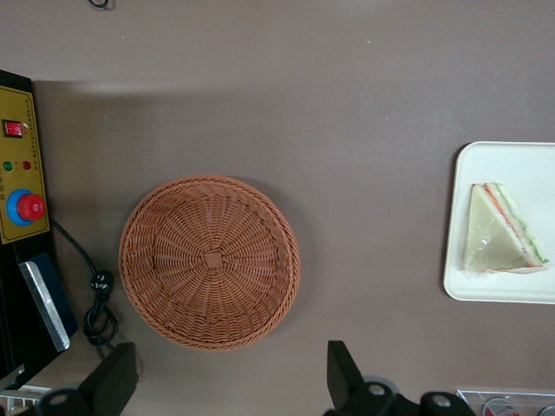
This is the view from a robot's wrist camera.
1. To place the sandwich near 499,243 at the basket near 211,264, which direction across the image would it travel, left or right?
left
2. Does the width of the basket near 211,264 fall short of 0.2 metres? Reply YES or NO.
NO
